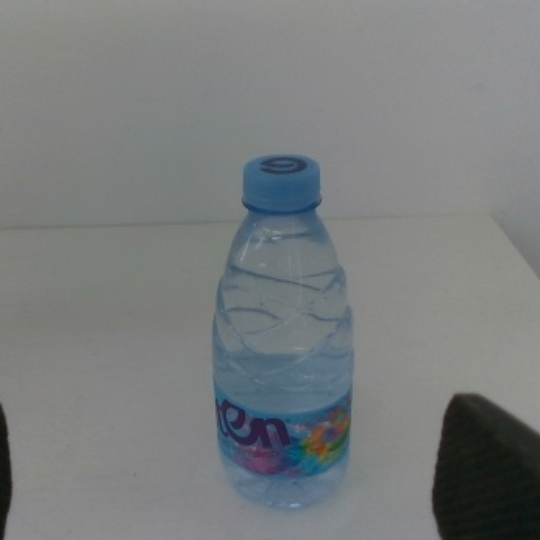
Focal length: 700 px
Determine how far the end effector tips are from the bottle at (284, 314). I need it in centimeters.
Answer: about 18.1 centimeters
